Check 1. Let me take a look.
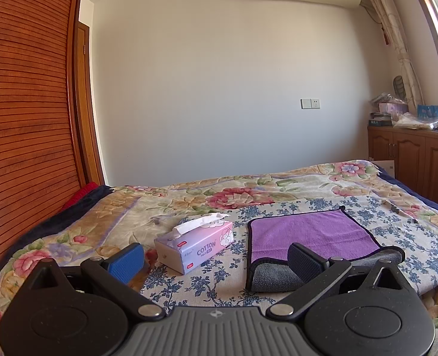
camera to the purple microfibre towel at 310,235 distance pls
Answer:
472 mm
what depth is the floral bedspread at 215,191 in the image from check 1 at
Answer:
993 mm
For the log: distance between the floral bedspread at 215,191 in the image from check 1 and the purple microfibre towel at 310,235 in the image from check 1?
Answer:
573 mm
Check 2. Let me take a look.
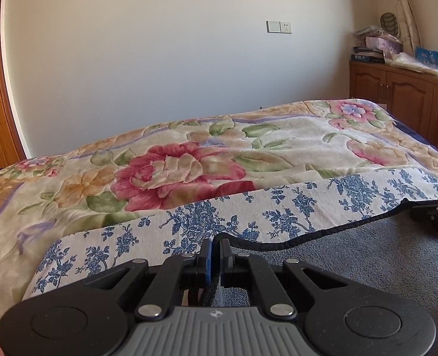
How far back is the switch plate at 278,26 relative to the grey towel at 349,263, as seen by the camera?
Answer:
1010 mm
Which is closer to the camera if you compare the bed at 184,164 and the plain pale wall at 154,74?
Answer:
the bed
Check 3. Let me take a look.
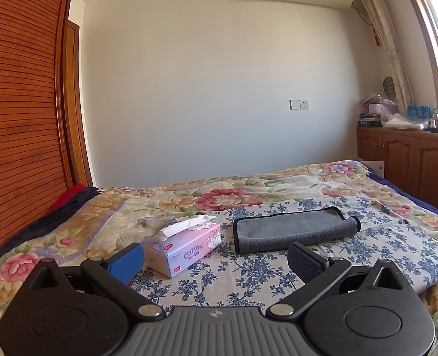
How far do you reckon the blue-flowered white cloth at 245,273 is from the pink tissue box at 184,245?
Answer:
124 mm
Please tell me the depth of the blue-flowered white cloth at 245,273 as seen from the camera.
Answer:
378 mm
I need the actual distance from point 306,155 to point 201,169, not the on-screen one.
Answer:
928 mm
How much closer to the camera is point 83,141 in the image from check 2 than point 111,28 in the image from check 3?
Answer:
250 mm
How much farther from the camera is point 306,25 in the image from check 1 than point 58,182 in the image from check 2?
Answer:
1118 mm
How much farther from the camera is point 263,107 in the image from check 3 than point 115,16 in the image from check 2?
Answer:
782 mm
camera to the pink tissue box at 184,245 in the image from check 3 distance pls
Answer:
402 mm
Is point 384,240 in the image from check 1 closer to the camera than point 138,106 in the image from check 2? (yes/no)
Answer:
yes
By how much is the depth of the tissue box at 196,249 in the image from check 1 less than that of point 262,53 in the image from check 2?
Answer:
850 mm
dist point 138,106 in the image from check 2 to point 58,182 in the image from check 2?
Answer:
982 mm
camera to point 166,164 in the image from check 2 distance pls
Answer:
469 mm
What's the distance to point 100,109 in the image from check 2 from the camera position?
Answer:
1257 mm
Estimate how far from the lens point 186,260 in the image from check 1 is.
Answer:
392 mm
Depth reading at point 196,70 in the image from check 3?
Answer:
1709 mm
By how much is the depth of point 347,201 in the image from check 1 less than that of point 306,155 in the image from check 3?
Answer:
1199 mm
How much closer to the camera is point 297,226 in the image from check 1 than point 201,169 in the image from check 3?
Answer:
1358 mm
